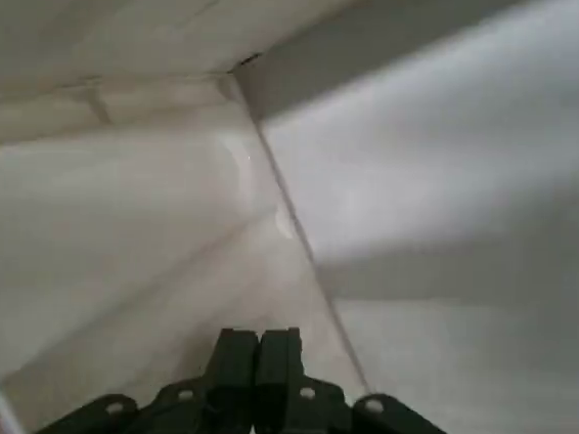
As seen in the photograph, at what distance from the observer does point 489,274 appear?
0.611 ft

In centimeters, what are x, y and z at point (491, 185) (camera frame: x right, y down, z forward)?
(8.7, -1.3, 17.2)

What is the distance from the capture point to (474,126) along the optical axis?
0.547ft

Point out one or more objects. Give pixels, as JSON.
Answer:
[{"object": "box wall", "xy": [447, 212]}]

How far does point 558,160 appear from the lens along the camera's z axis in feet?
0.52

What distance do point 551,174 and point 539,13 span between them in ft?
0.20

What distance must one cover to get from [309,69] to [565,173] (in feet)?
0.39

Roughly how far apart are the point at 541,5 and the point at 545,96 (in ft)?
0.10

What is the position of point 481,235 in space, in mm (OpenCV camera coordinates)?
(88, 9, 182)

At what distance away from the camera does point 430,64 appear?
0.546ft

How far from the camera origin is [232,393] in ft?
0.34

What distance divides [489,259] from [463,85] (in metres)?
0.08

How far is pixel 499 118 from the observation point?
0.16 meters

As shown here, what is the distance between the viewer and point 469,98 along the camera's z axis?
164 millimetres

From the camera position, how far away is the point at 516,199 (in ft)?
0.56
